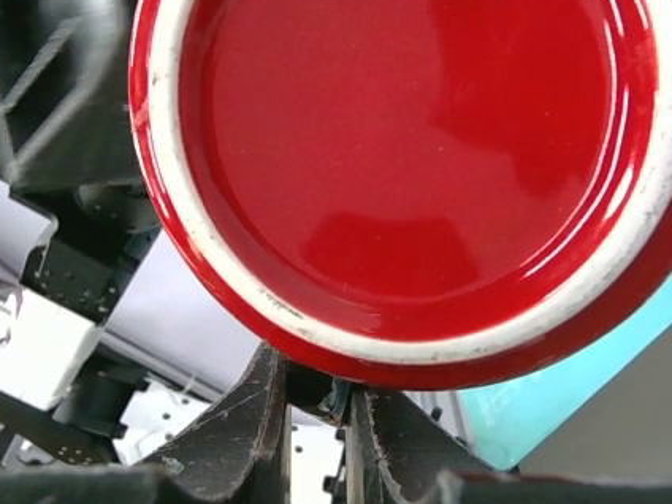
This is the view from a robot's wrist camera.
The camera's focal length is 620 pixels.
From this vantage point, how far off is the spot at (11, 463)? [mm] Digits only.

587

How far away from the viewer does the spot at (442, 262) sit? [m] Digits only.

0.095

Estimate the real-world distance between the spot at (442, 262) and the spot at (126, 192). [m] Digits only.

0.242

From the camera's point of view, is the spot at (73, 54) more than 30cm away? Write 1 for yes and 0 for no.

0

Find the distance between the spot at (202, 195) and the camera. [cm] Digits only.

9.3

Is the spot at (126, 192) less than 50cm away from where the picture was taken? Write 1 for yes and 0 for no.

1

